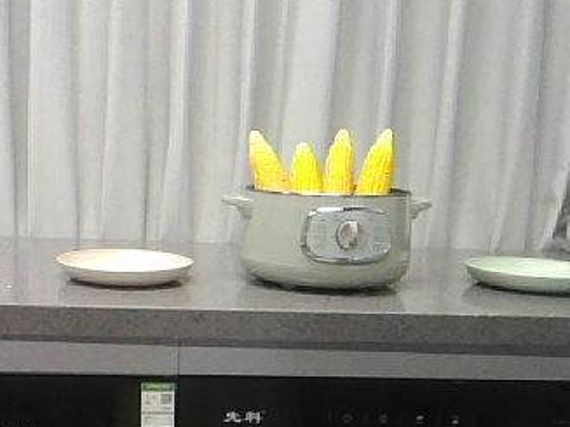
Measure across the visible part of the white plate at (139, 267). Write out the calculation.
Actual size ≈ 17.2 cm
Edge pixels: (63, 267), (189, 267)
Size in pixels = 189 − 63 = 126 px
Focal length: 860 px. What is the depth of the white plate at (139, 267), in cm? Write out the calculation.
Distance from the camera = focal length × actual size ÷ size in pixels = 860 × 17.2 ÷ 126 = 117.4 cm
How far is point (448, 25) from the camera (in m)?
1.590
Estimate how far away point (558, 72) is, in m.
1.636
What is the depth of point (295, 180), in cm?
130.3
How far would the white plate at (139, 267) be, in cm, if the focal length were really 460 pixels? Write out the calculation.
Distance from the camera = focal length × actual size ÷ size in pixels = 460 × 17.2 ÷ 126 = 62.8 cm
